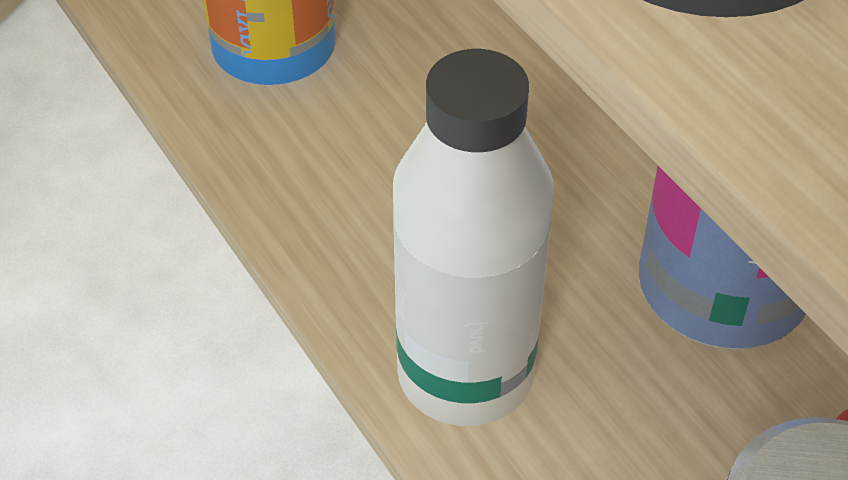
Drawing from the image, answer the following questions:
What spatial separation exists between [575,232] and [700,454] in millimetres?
108

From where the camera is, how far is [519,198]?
0.431 m

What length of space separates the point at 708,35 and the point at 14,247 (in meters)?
0.384

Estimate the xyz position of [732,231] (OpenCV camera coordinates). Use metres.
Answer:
(0.053, -0.001, 0.246)

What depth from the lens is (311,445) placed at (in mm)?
520

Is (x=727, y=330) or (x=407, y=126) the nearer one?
(x=727, y=330)

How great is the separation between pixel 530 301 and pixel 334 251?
4.63 inches

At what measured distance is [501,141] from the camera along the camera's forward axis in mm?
415

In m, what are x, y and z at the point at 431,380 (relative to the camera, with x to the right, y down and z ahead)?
(0.003, 0.049, 0.495)

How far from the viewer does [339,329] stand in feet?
1.768

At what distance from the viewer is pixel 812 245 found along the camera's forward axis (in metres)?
0.233

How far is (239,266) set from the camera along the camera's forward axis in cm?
57.2

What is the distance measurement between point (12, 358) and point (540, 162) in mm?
229

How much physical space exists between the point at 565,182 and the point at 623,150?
3.1cm

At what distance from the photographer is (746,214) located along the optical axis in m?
0.240

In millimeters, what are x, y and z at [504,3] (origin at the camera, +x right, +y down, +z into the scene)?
(16, -47, 283)

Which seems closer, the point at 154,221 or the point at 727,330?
the point at 727,330

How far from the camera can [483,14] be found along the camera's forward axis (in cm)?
65.0

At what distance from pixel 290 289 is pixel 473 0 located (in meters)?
0.182

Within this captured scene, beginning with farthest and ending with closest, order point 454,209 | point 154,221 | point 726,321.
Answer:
1. point 154,221
2. point 726,321
3. point 454,209

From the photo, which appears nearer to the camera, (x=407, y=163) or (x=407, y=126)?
(x=407, y=163)

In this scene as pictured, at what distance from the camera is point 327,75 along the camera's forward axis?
625mm

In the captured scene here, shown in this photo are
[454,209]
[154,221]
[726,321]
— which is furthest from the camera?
[154,221]
